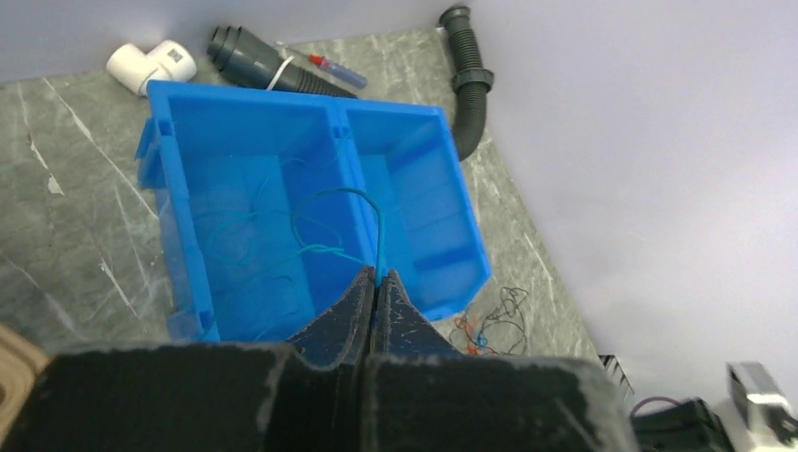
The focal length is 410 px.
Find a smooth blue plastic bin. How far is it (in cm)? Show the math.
Pixel: (245, 150)
Endpoints: (158, 211), (471, 211)
Size in pixels = 471 - 158 = 313 px
True size: about 31.3 cm
Distance from the camera = focal length * true size / size in pixels = 410 * 31.3 / 313 = 41.0 cm
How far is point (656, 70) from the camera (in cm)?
56.4
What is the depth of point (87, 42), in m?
0.334
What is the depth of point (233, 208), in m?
0.405
